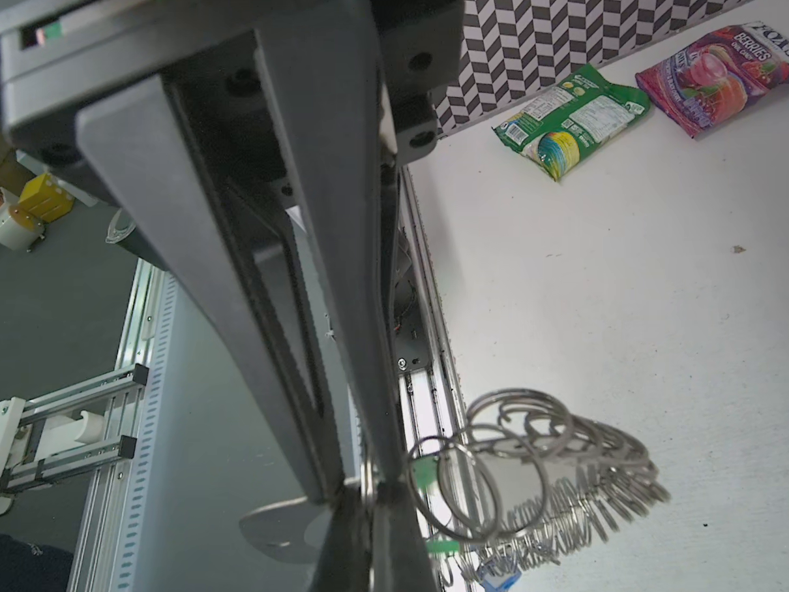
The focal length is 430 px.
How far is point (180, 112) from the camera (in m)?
0.08
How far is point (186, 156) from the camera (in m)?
0.08
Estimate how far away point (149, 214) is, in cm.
8.2
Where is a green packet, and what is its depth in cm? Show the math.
Location: (584, 110)
Endpoints: (523, 155), (615, 84)
Apparent size = √((615 − 523)² + (155 − 84)²) = 116 px
True size ≈ 15.4 cm
Distance = focal length × true size / apparent size = 430 × 15.4 / 116 = 57.1 cm
